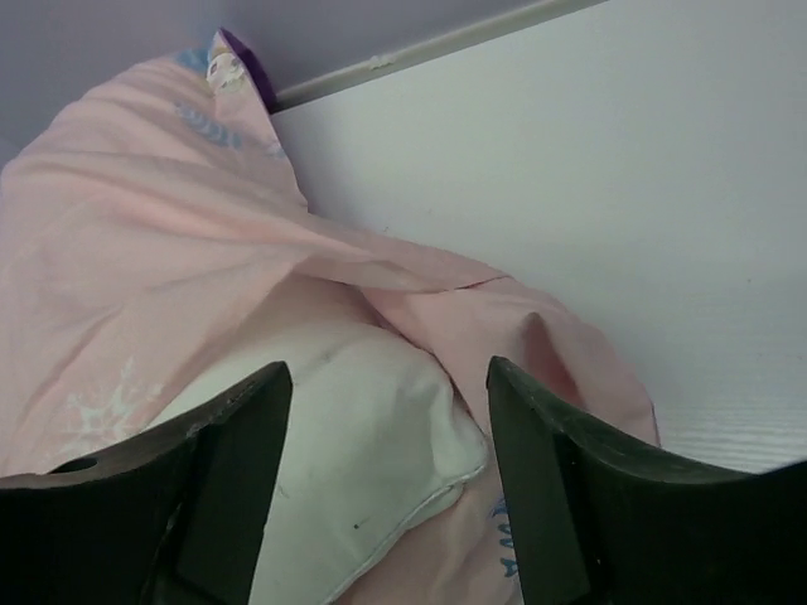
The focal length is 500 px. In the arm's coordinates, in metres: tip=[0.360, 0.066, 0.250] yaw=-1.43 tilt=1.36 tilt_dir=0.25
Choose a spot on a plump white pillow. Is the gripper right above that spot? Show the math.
Plump white pillow: pixel (382, 453)
Going straight down, the gripper lands at: (559, 468)
Gap right in the picture ≈ -0.049 m
Gap up in the picture ≈ -0.008 m, ignoring height (the point only appears above the landing spot because of the viewpoint)
Picture right, in the arm's axes = (cos(yaw), sin(yaw)) = (cos(-1.43), sin(-1.43)) = (0.140, -0.990)
Picture up, in the arm's axes = (-sin(yaw), cos(yaw)) = (0.990, 0.140)
Move = gap right * picture right + gap up * picture up = -0.049 * (0.140, -0.990) + (-0.008) * (0.990, 0.140) = (-0.015, 0.047) m
New position = tip + move = (0.360, 0.066) + (-0.015, 0.047) = (0.345, 0.113) m
Length of the move = sqrt((-0.015)^2 + 0.047^2) = 0.049 m
Lined up (within 0.02 m)? 0.049 >= 0.02, so no
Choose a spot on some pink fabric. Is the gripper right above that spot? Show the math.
Pink fabric: pixel (155, 217)
Going straight down, the gripper lands at: (559, 468)
Gap right in the picture ≈ -0.205 m
Gap up in the picture ≈ 0.154 m
Picture right, in the arm's axes = (cos(yaw), sin(yaw)) = (cos(-1.43), sin(-1.43)) = (0.140, -0.990)
Picture up, in the arm's axes = (-sin(yaw), cos(yaw)) = (0.990, 0.140)
Move = gap right * picture right + gap up * picture up = -0.205 * (0.140, -0.990) + 0.154 * (0.990, 0.140) = (0.124, 0.225) m
New position = tip + move = (0.360, 0.066) + (0.124, 0.225) = (0.484, 0.291) m
Length of the move = sqrt(0.124^2 + 0.225^2) = 0.257 m
Lined up (within 0.02 m)? 0.257 >= 0.02, so no
